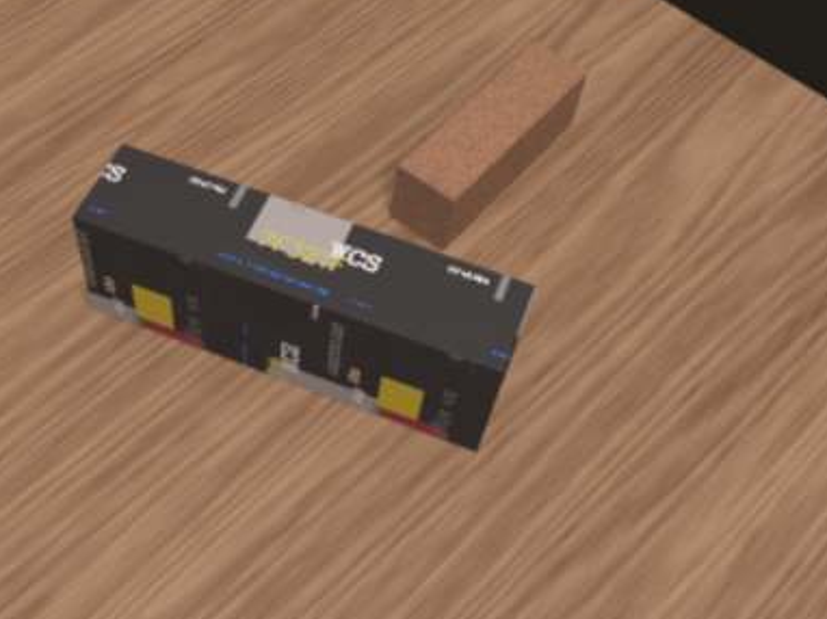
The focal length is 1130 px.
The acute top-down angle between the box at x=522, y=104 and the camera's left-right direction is 52°.
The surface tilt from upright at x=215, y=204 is 90°.
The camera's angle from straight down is 35°.
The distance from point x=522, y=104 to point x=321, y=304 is 111 millimeters.
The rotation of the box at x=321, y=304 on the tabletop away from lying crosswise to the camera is 20°.
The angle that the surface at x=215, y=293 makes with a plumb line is 0°.
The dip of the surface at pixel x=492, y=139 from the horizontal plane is 1°.
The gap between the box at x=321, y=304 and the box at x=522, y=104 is 34 millimeters.
